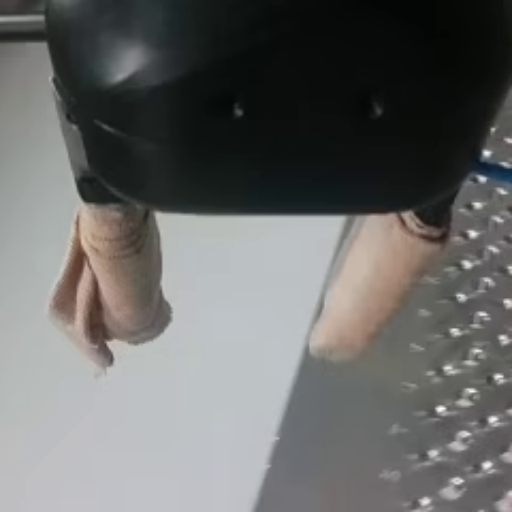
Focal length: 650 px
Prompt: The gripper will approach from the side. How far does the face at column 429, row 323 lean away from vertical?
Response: ~86 deg

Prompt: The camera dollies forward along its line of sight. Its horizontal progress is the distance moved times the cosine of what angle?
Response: ~47 deg

